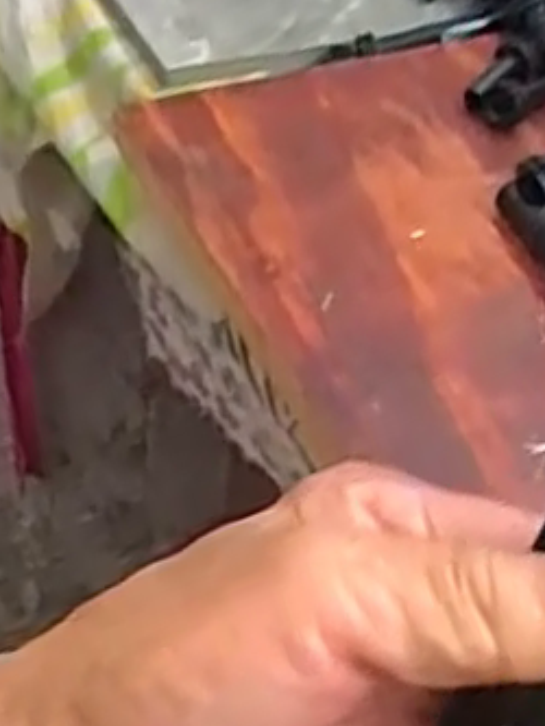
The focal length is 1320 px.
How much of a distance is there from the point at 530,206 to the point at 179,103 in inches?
5.97

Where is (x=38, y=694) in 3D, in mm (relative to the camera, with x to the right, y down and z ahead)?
(-40, 56, 220)

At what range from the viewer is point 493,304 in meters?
0.47

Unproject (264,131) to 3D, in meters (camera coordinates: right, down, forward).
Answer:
(-0.003, -0.091, 0.534)

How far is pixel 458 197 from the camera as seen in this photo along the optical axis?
512 mm

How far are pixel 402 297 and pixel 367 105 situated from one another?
0.404ft

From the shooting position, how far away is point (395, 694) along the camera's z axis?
0.25 metres

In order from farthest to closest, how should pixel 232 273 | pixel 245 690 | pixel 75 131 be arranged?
pixel 75 131 → pixel 232 273 → pixel 245 690

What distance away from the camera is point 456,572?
0.20 m

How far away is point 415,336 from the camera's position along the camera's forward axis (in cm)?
45.3

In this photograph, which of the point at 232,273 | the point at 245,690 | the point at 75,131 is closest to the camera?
the point at 245,690

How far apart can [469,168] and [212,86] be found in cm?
11.4

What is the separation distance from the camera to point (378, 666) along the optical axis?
8.08 inches

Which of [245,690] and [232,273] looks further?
[232,273]

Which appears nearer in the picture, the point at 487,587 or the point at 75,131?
the point at 487,587

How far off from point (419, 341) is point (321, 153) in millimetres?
109

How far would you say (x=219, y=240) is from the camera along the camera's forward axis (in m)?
0.48

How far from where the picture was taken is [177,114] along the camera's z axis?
538 millimetres

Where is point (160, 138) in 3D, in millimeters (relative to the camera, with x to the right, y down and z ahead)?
(-43, -86, 521)

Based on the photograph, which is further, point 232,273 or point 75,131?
point 75,131

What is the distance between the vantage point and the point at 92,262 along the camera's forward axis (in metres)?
0.87

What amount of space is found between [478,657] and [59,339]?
2.432ft
